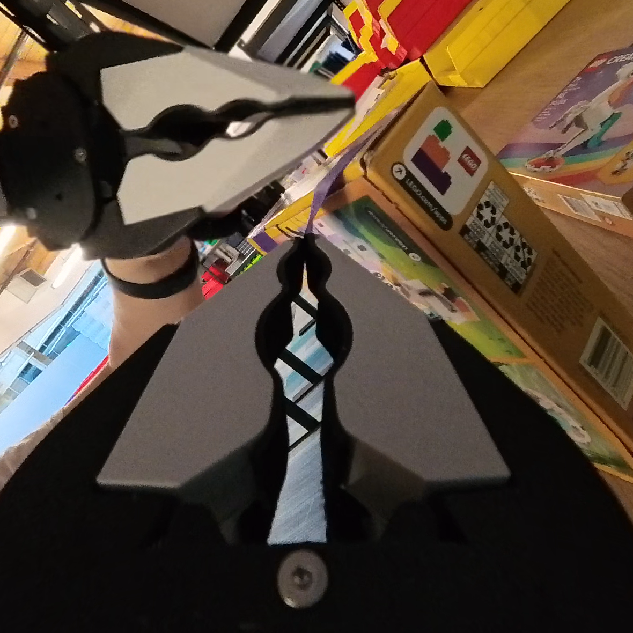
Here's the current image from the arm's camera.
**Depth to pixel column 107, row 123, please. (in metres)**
Roughly 0.173 m from the viewpoint.

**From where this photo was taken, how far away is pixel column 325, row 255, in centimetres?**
Around 12.0 cm.

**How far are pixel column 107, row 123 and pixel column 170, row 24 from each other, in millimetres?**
1091 mm or so.

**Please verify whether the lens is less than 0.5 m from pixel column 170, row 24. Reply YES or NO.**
NO

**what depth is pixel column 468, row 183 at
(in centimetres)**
It's 14.6 cm away.

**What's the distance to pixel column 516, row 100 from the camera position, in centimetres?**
I'd estimate 60.2 cm.

